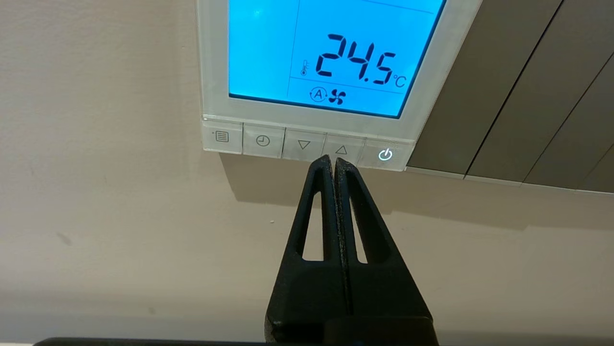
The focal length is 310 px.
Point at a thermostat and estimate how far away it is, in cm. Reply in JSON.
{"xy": [324, 70], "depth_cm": 10.8}
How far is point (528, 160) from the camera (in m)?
0.14
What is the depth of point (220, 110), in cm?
11.6
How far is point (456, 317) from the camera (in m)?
0.26
